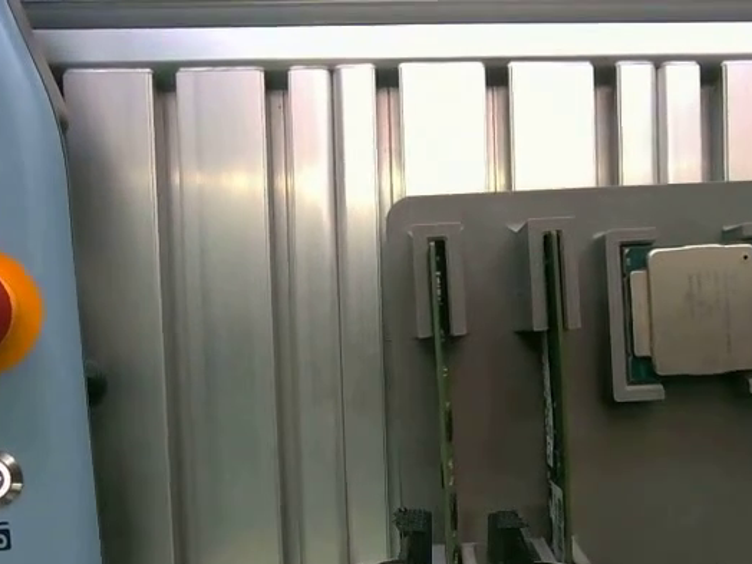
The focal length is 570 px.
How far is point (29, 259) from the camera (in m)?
0.163
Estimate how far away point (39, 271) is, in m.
0.164
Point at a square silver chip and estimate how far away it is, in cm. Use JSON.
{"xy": [703, 287], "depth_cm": 18.7}
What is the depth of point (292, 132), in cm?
20.5
